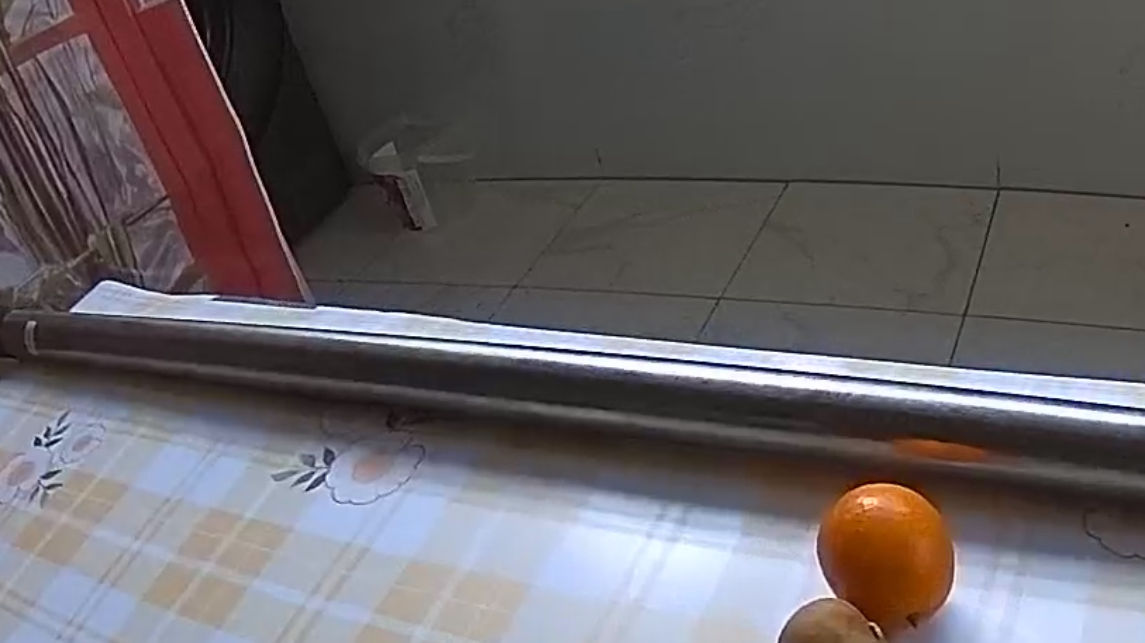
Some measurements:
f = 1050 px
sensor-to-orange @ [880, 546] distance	264mm.
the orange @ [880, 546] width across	38mm.
